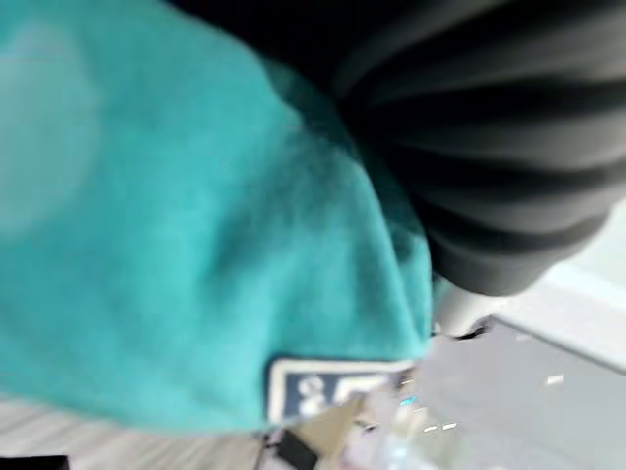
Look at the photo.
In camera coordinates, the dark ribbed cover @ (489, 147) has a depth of fifty-six millimetres.
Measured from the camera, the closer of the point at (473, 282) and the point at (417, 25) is the point at (417, 25).
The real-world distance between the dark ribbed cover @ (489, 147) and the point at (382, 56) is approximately twenty-six millimetres.
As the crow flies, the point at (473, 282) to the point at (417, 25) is sixty-three millimetres.
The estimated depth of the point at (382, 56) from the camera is fifty-five millimetres.
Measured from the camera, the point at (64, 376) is fifty millimetres away.
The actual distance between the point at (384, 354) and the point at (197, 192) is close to fifty millimetres.
